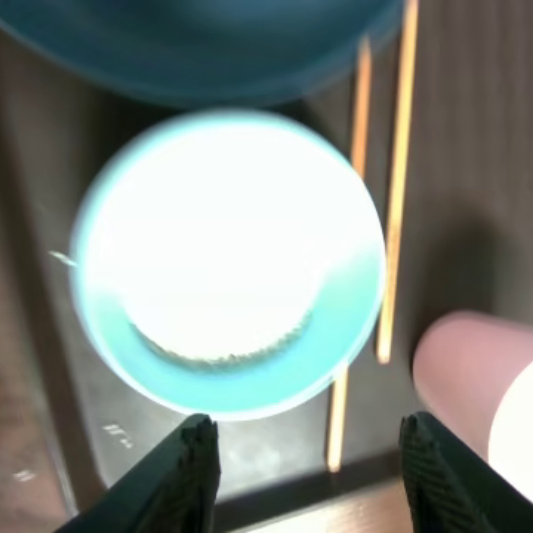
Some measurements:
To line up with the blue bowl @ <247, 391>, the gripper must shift left.
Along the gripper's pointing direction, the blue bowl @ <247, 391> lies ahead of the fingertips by 4 in.
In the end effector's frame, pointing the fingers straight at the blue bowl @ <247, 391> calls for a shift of 1 in left and 3 in down.
